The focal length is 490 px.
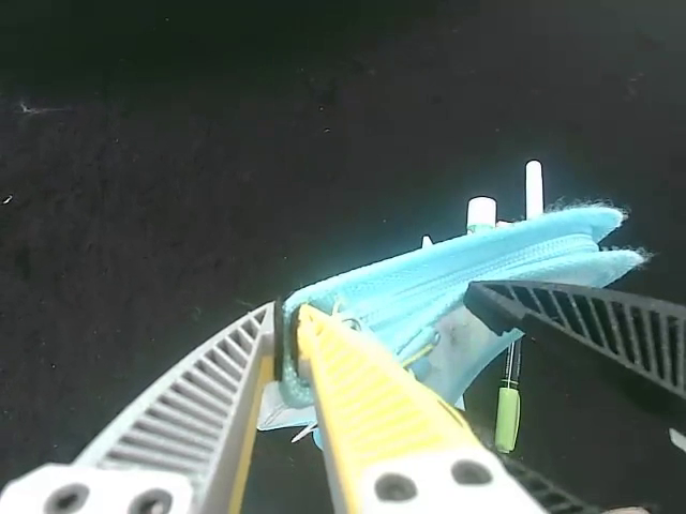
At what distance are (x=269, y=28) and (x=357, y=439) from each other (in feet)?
1.200

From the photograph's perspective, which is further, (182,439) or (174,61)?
(174,61)

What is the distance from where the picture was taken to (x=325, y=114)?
1.198 ft

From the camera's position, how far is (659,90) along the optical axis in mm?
396

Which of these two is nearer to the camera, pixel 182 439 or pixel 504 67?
pixel 182 439

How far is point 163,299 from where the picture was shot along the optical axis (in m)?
0.320

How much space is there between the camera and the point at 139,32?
371mm

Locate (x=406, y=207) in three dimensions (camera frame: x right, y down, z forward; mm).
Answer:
(54, -31, 349)

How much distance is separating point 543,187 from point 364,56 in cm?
16.9

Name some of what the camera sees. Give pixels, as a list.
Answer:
- pouch (461, 278)

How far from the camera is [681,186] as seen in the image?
0.373 m

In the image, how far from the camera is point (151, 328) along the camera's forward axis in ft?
1.032

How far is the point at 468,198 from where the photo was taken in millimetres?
355

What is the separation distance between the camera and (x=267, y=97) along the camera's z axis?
0.365 metres

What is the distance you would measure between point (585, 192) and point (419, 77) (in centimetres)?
15.2

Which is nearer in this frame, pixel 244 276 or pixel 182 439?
pixel 182 439

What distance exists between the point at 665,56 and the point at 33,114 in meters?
0.498

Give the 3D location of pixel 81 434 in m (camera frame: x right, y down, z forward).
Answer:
(-0.148, 0.109, 0.292)
